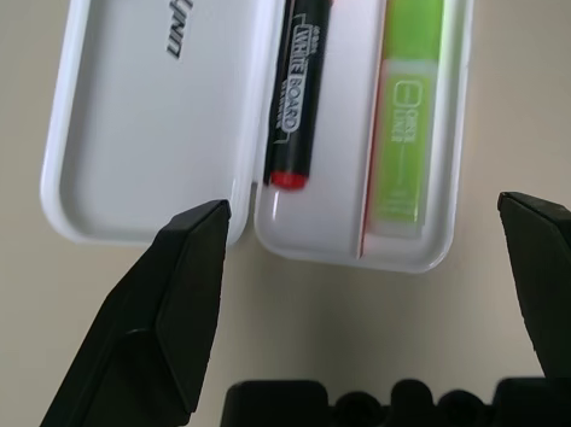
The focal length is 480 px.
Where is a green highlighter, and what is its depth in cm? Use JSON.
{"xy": [415, 10], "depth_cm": 21.5}
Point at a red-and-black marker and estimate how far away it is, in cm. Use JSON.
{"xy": [292, 136], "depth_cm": 20.9}
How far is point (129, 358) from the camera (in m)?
0.076
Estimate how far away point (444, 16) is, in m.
0.219
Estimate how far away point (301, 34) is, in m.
0.215
